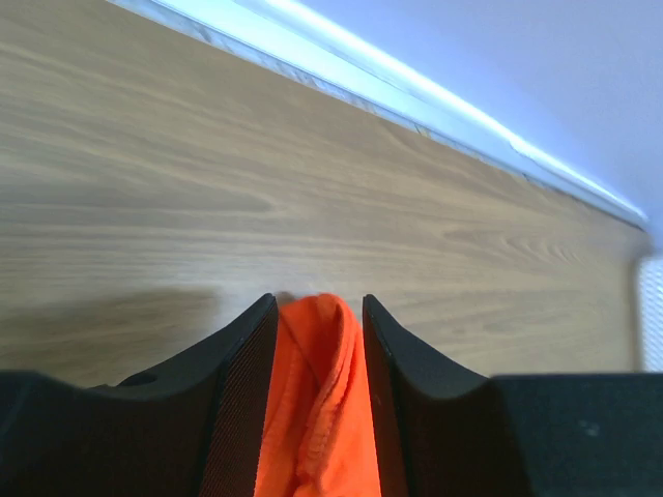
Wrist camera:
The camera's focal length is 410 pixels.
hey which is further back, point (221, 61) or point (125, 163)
point (221, 61)
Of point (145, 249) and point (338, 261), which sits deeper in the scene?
point (338, 261)
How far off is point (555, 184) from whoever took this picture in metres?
0.460
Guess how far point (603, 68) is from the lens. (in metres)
0.290
